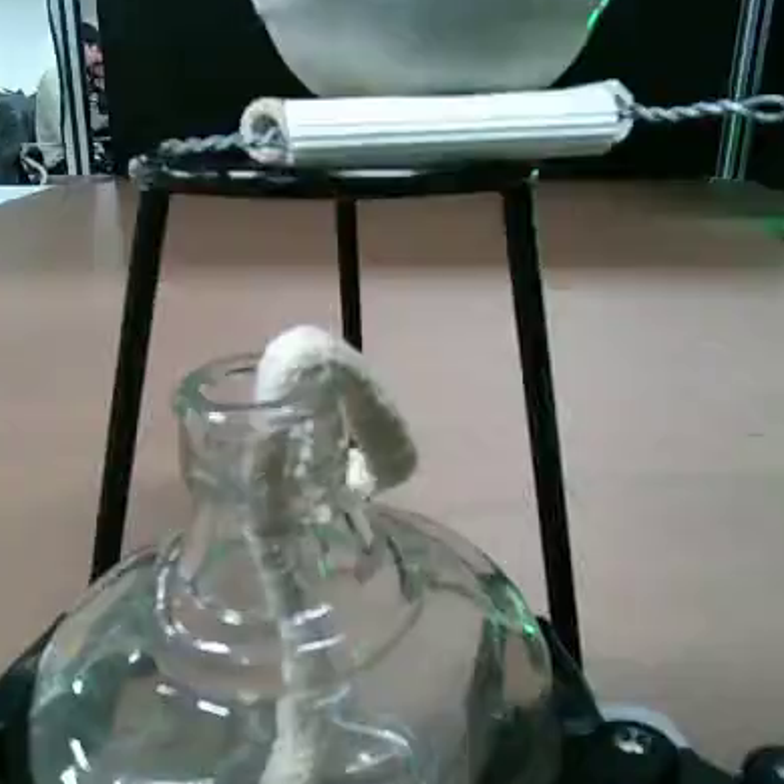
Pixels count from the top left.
Operator: How far is the fingertip position from the tripod at (x=539, y=386)? [centimeters]
Robot: ~6.7 centimetres
Operator: does the gripper need to shift left to line up with the white cup at (x=435, y=29)
Return a boolean.
Robot: false
Operator: I'm aiming for the clay triangle at (x=449, y=129): left or right from here?
Robot: right
